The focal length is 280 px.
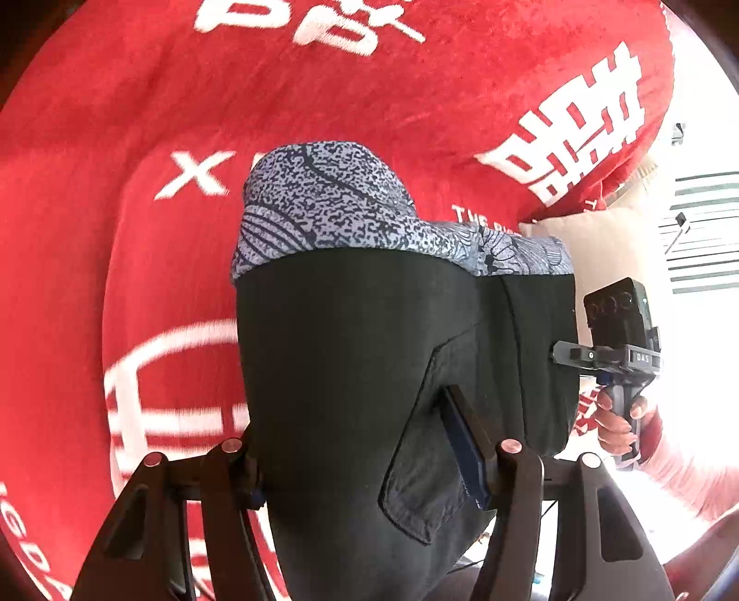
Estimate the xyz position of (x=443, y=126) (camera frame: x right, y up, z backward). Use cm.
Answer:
(7.7, 19.9, -24.7)

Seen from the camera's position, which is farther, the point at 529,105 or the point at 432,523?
the point at 529,105

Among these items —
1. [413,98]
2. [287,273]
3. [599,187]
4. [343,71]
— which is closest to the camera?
[287,273]

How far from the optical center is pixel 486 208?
16.43 inches

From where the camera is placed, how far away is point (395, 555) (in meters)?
0.082

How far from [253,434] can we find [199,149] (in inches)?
9.76

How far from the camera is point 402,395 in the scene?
0.289 feet

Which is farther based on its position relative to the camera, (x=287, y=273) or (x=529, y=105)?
(x=529, y=105)

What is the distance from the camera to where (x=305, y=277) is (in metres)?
0.078

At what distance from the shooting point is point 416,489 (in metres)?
0.094

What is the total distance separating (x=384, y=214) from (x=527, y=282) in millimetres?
154

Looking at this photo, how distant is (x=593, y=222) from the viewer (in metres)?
0.411

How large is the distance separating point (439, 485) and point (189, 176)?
0.912ft

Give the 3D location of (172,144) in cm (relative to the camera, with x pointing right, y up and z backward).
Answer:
(-18.2, 15.5, -17.7)

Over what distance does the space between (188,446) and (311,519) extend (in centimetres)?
14.5

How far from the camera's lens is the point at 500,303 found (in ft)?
0.576

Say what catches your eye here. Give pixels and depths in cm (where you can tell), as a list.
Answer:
- pants (369,370): 8.2 cm
- red blanket (115,115)

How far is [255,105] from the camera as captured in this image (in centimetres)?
18.0
